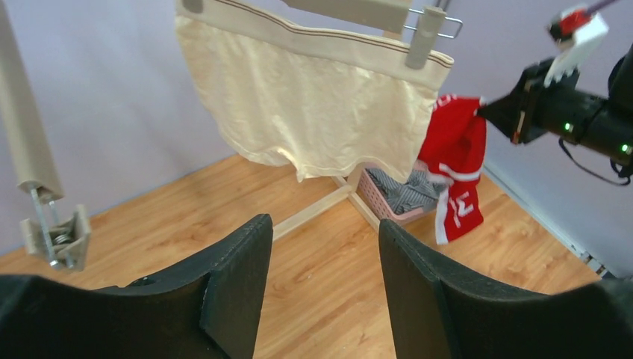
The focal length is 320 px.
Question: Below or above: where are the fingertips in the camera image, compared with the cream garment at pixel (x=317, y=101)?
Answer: below

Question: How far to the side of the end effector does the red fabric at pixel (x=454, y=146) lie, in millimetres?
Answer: right by 213 mm

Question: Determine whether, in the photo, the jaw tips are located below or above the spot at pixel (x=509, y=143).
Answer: below

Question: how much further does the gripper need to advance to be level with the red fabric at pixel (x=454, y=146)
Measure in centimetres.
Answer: about 30.9 cm

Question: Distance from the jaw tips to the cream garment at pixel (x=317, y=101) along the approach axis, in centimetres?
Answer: about 25.1 cm

